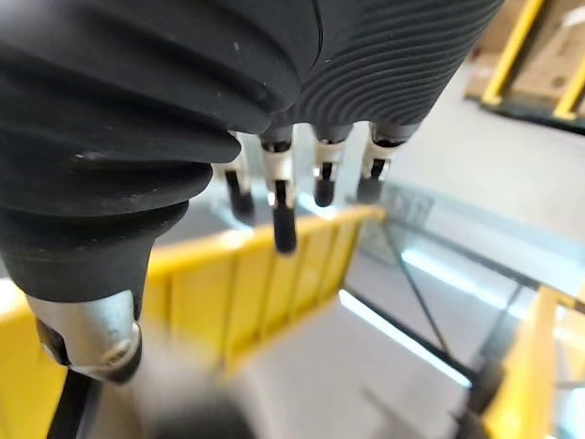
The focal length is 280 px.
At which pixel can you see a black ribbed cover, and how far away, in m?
(371,52), 0.071 m

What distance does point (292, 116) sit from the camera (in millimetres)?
100

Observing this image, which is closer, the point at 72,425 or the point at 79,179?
the point at 79,179

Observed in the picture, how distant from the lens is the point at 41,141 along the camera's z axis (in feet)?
0.15

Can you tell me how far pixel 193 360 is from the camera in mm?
112

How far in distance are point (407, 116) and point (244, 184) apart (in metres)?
0.10

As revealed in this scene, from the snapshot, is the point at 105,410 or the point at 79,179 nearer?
the point at 79,179

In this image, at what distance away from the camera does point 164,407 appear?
8.5 centimetres

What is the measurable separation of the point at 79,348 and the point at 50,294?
1.7 centimetres

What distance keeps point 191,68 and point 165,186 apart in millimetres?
25

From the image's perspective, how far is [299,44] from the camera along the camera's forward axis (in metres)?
0.06

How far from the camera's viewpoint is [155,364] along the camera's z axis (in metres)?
0.10

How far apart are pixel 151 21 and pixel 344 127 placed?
0.08 metres

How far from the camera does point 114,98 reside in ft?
0.16

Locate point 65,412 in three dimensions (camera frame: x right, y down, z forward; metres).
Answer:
(-0.062, 0.053, 0.073)

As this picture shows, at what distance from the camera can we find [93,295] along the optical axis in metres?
0.07

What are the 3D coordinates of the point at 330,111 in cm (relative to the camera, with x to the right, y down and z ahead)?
(1.3, -3.5, 9.5)

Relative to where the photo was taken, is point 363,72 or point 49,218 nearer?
point 49,218
